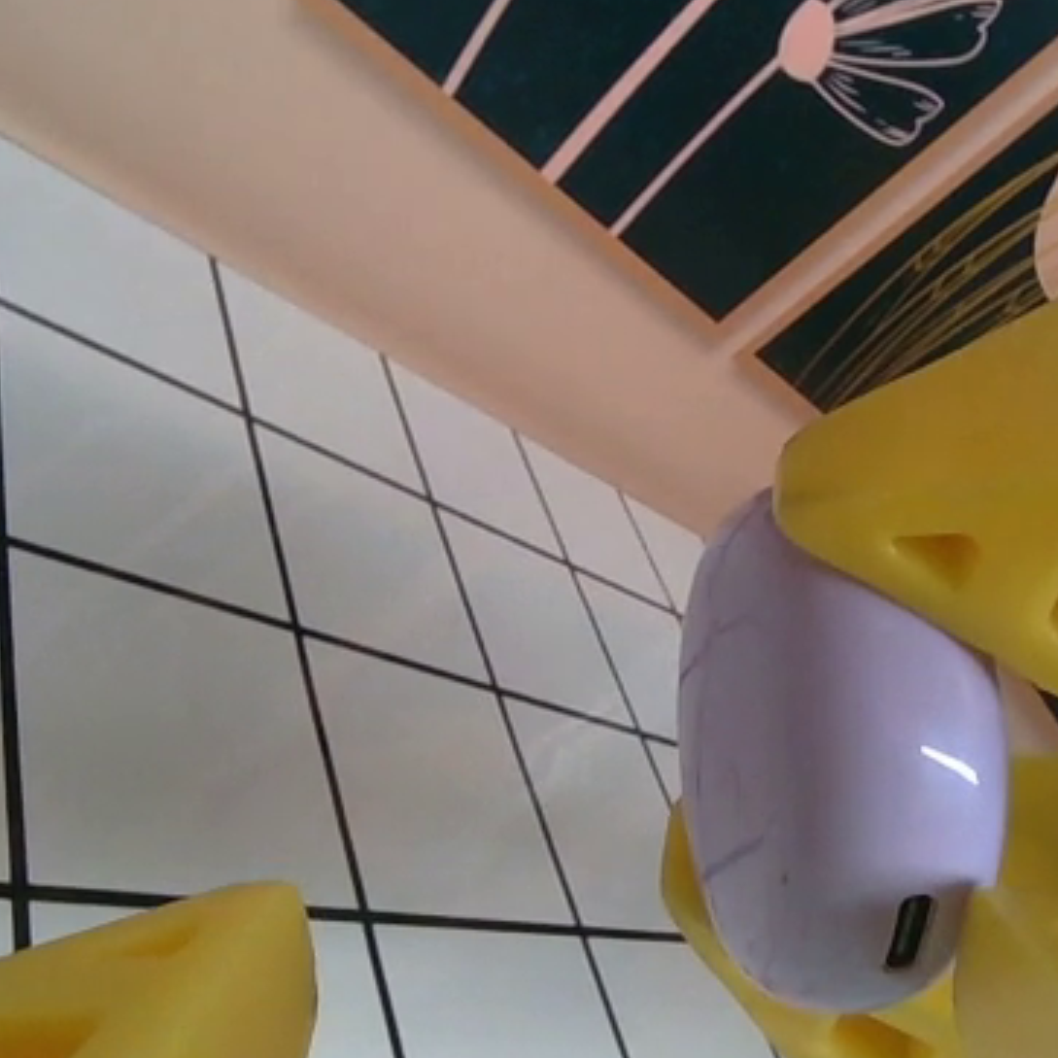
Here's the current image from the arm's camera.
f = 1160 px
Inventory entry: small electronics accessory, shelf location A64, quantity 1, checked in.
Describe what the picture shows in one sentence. Yellow gripper fingers hold a glossy, pale lilac rounded case with a small port, in front of a white surface with a black grid and dark framed floral pictures.
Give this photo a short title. Gripper Holding a Lilac Case
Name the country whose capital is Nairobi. Kenya
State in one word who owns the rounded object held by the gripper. Unknown
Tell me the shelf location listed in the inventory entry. The shelf location is A64.
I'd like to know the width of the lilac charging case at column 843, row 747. approximately 0.029 m
